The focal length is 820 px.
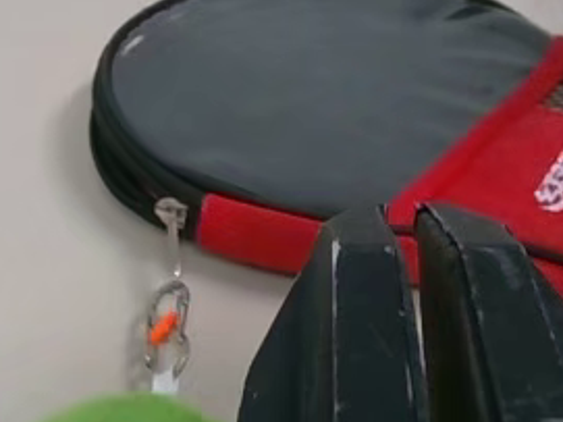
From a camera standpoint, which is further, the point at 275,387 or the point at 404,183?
the point at 404,183

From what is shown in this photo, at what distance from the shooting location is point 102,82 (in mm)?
318

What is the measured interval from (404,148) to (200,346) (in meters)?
0.09

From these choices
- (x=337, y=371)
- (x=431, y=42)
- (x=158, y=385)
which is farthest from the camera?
(x=431, y=42)

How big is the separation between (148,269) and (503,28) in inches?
6.94

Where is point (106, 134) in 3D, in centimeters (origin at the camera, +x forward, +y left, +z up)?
(29.9, 6.2, 2.8)

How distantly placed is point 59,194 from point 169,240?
0.06 metres

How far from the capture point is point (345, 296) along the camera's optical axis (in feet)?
0.24

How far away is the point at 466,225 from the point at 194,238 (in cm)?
18.7

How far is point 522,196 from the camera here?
0.25m

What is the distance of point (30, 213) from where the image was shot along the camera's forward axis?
0.998 ft

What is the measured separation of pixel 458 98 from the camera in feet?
0.97

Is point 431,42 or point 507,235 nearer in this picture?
point 507,235

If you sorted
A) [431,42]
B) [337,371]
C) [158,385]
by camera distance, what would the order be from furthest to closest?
[431,42], [158,385], [337,371]

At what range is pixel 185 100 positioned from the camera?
30.4 cm

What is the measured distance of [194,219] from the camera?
0.27 m

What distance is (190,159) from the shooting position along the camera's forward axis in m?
0.28

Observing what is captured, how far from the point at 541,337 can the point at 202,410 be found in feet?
0.56

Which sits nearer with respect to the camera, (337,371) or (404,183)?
(337,371)

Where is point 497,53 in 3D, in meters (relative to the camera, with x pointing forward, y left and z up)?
(0.320, -0.086, 0.063)

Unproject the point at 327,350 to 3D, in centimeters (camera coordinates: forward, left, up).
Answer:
(6.7, -0.4, -1.1)

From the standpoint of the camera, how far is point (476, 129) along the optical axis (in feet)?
0.91
